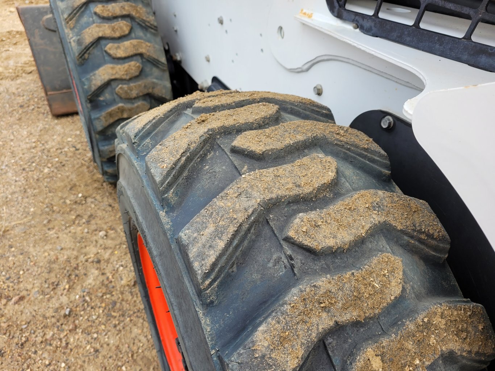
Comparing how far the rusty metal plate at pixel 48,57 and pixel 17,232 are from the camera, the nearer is pixel 17,232.
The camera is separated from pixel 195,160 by 83.9 centimetres.
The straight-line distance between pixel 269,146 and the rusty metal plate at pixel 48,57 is 149.5 centimetres.
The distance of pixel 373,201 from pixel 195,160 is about 30.1 centimetres.
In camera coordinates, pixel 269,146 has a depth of 80.5 centimetres.
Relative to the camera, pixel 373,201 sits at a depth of 76.1 centimetres.
